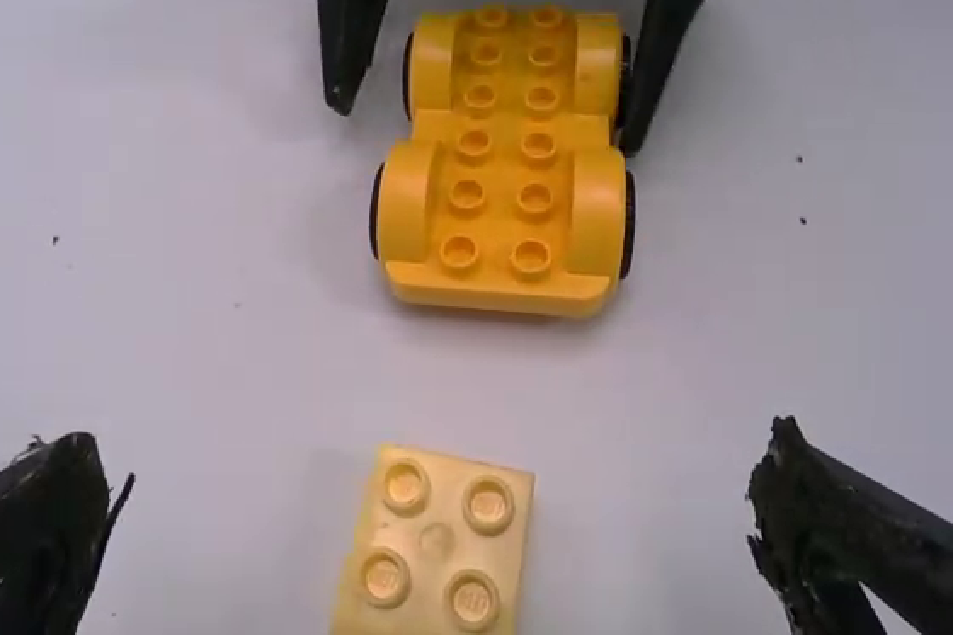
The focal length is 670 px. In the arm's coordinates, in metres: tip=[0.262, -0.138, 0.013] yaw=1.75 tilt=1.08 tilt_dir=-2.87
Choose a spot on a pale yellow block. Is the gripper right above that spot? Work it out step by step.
Pale yellow block: at (434, 542)
Spot straight below the gripper: (458, 525)
Gap right in the image: about -0.004 m
Gap up in the image: about -0.002 m
Image right, in the arm's axes = (cos(yaw), sin(yaw)) = (cos(1.75), sin(1.75)) = (-0.178, 0.984)
Image up, in the arm's axes = (-sin(yaw), cos(yaw)) = (-0.984, -0.178)
Move = gap right * image right + gap up * image up = -0.004 * (-0.178, 0.984) + (-0.002) * (-0.984, -0.178) = (0.003, -0.004) m
Goal = tip + move = (0.262, -0.138) + (0.003, -0.004) = (0.265, -0.142) m
Distance to move = sqrt(0.003^2 + (-0.004)^2) = 0.005 m
Lined up (within 0.02 m)? 0.005 < 0.02, so yes
